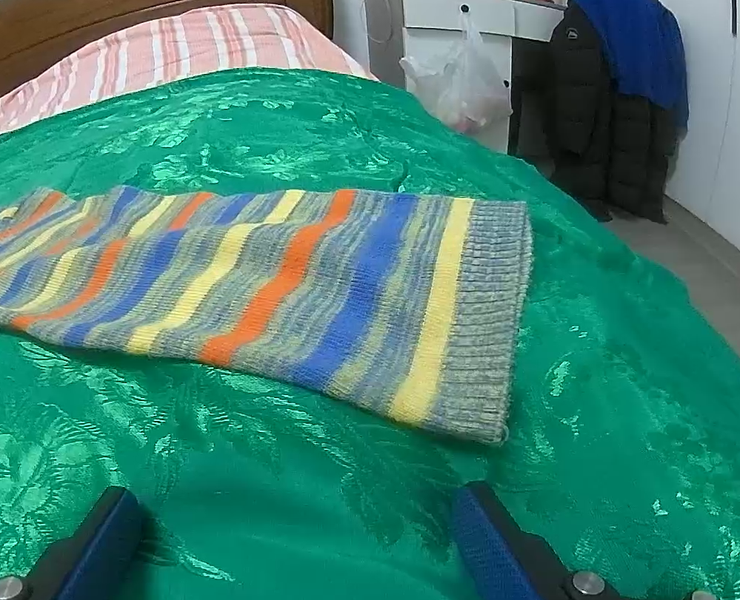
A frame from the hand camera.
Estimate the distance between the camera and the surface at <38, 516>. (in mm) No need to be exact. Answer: 84
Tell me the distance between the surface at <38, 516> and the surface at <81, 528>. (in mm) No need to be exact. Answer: 28
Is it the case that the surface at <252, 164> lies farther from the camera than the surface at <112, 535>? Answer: yes
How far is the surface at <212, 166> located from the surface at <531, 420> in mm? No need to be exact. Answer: 244
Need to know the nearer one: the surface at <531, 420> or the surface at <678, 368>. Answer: surface at <531, 420>
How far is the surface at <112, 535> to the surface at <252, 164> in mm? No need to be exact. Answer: 234
